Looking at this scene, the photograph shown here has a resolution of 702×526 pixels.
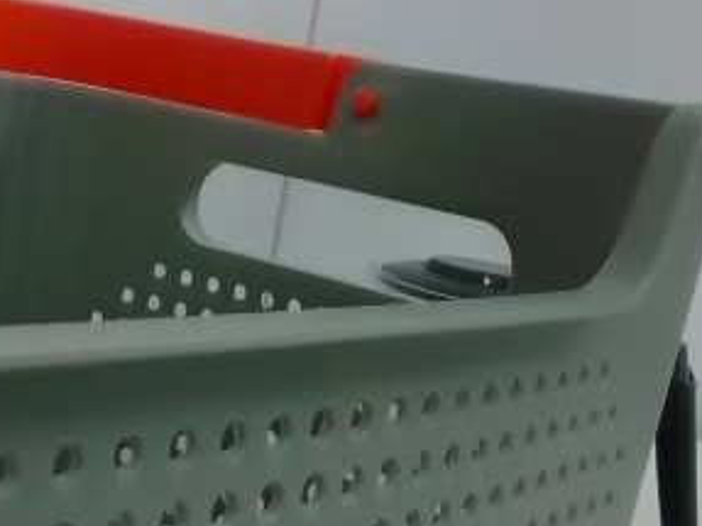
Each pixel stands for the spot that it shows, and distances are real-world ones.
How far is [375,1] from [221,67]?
217mm

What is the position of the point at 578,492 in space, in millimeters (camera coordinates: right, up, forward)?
(46, -47, 310)

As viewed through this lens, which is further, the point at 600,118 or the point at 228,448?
the point at 600,118

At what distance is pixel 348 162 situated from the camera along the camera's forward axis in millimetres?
431

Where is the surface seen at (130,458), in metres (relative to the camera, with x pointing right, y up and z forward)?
(-0.028, -0.025, 0.186)

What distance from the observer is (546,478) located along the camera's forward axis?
29.3cm

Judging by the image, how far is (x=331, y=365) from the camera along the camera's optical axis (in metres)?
0.213

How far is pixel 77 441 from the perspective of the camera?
0.176 metres

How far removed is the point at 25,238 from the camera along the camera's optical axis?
0.473m

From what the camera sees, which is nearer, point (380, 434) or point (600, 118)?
point (380, 434)

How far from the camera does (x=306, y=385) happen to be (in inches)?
8.33

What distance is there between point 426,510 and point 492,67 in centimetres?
51.5

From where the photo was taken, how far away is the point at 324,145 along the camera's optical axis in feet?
1.429

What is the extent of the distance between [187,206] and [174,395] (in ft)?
0.907

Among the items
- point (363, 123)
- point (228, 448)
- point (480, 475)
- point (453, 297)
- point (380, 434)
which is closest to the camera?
point (228, 448)

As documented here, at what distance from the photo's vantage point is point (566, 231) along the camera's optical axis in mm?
384

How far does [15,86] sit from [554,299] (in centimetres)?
25.2

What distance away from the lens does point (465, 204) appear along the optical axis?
15.99 inches

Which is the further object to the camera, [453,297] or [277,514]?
[453,297]

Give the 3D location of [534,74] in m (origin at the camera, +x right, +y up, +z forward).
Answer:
(0.091, 0.095, 0.779)

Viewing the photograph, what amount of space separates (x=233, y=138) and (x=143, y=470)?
0.270 metres

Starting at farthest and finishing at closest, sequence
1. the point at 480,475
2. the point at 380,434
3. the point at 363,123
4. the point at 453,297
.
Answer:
the point at 453,297 > the point at 363,123 > the point at 480,475 > the point at 380,434

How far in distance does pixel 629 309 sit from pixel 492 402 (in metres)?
0.040
